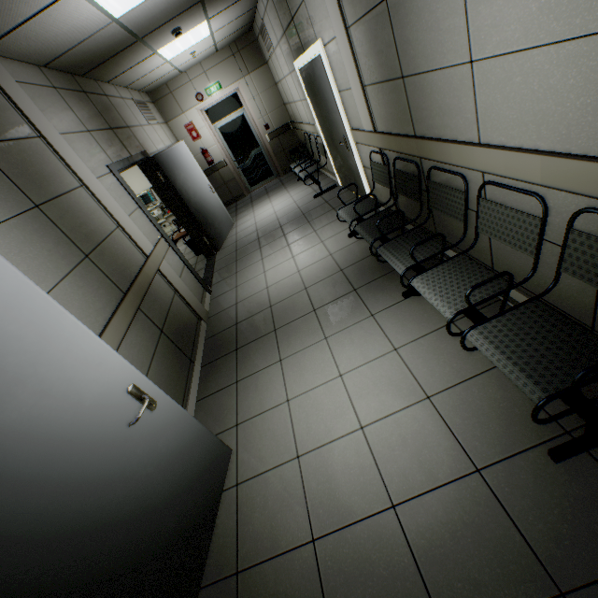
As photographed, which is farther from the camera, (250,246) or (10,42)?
(250,246)

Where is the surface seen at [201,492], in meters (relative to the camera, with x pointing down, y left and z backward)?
(1.28, 0.64, -1.97)

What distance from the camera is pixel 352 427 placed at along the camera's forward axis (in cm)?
212

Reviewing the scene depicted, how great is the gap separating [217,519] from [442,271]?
2367 millimetres

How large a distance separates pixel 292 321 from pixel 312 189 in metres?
4.41

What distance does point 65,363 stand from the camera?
1.46m

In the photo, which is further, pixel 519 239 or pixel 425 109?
pixel 425 109

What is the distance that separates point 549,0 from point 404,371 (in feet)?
6.72

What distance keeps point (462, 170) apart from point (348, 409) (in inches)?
77.0

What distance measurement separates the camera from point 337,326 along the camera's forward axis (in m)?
2.97

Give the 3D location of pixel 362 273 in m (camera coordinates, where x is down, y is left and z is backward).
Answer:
(-0.30, -0.73, -3.48)

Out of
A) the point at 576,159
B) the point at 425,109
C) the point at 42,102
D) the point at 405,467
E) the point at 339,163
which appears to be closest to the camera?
the point at 576,159

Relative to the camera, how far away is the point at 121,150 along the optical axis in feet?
14.3

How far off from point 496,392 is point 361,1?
3.09m

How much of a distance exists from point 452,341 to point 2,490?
2.60 m

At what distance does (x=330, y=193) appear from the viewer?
6.02 metres

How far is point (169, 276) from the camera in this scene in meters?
3.82

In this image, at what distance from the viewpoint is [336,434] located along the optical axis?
2.13 metres

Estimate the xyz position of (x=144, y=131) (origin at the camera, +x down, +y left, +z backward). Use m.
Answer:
(-3.24, 2.99, -5.78)

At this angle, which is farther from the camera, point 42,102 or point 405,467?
point 42,102

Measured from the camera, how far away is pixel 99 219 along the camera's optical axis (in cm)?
305

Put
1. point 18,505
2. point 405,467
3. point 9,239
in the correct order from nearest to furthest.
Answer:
point 18,505
point 405,467
point 9,239

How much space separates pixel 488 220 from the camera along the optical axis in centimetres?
204
